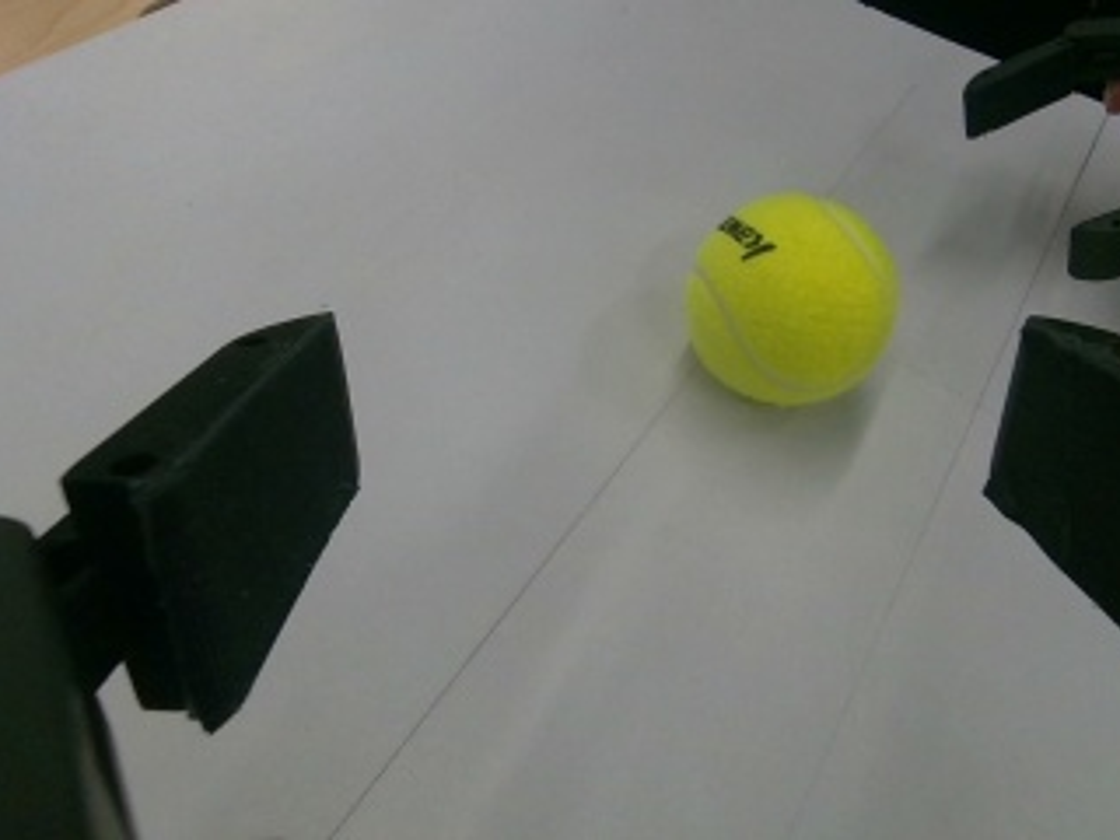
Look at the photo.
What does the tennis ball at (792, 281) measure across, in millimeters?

63 mm

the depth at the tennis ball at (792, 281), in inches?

8.5 in

